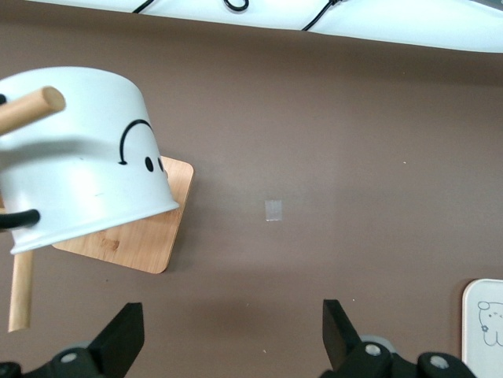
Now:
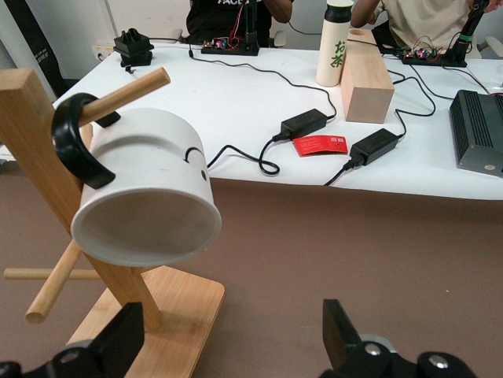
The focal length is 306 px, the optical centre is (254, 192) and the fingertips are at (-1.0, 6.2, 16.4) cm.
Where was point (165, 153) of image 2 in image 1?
[93, 166]
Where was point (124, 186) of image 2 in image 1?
[58, 233]
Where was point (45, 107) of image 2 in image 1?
out of view
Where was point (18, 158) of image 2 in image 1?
out of view
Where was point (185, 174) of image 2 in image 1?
[125, 188]
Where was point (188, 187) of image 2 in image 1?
[134, 207]
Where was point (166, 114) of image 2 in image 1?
[77, 79]
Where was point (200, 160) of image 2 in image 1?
[142, 141]
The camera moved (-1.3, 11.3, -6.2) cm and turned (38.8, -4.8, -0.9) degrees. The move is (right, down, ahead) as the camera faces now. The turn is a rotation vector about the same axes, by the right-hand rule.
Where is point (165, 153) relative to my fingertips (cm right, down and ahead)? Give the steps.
Same point in image 1: (93, 166)
Lens distortion: small
Corrected for the turn = (93, 166) rotated by (-38.8, 4.8, 0.9) degrees = (97, 391)
Disparity in y = 391 - 153 = 238 px
Pixels from centre = 391 - 192 = 199 px
Depth = (focal length * move down - pixels from centre * move ahead) / disparity = (306 * 11.3 - 199 * (-6.2)) / 238 = (3457.8 - (-1233.8)) / 238 = 4691.6 / 238 = 19.7 cm
Right of the camera = (x - centre x) * depth / focal length = (165 - 254) * 19.7 / 306 = -5.7 cm
Down from the camera = (y - centre y) * depth / focal length = (153 - 192) * 19.7 / 306 = -2.5 cm
Offset = (right, down, depth) - fingertips = (-5.7, -2.5, 19.7) - (-1.0, 6.2, 16.4) = (-4.7, -8.7, 3.3) cm
Between the fingers? no
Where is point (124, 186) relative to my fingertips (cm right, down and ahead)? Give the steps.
Same point in image 1: (58, 233)
Lens distortion: small
Corrected for the turn = (58, 233) rotated by (-38.8, 4.8, 0.9) degrees = (19, 495)
Disparity in y = 495 - 186 = 309 px
Pixels from centre = 495 - 192 = 303 px
Depth = (focal length * move down - pixels from centre * move ahead) / disparity = (306 * 11.3 - 303 * (-6.2)) / 309 = (3457.8 - (-1878.6)) / 309 = 5336.4 / 309 = 17.3 cm
Right of the camera = (x - centre x) * depth / focal length = (124 - 254) * 17.3 / 306 = -7.3 cm
Down from the camera = (y - centre y) * depth / focal length = (186 - 192) * 17.3 / 306 = -0.3 cm
Offset = (right, down, depth) - fingertips = (-7.3, -0.3, 17.3) - (-1.0, 6.2, 16.4) = (-6.3, -6.5, 0.9) cm
Between the fingers? no
